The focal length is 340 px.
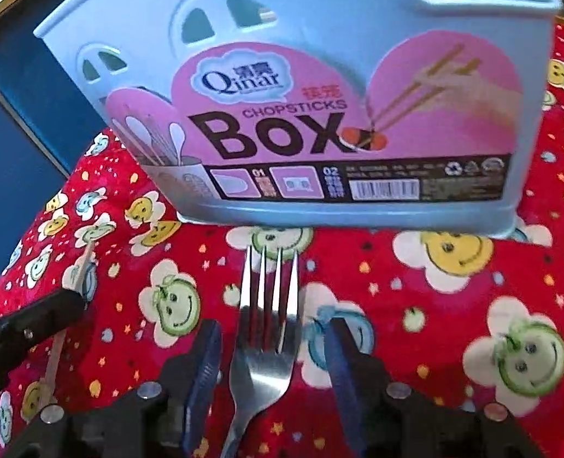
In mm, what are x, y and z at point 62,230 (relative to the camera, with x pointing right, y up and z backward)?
(-183, 1, -237)

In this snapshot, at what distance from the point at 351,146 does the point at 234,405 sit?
0.103 meters

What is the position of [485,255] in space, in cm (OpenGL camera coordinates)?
(7.7, -0.9, -10.9)

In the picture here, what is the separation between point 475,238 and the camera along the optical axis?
114mm

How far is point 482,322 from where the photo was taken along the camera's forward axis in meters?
0.100

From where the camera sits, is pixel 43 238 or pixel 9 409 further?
pixel 43 238

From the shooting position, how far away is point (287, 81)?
0.297ft

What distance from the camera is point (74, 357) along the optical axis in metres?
0.155

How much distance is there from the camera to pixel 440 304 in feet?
0.359

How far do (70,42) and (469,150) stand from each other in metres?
0.152

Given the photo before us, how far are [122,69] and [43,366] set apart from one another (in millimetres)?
177

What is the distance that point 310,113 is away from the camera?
0.100 m

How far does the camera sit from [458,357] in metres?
0.098

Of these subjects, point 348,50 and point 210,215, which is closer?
point 348,50

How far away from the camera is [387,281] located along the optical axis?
0.395 feet

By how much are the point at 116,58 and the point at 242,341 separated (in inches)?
4.68

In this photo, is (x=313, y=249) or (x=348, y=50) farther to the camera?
(x=313, y=249)

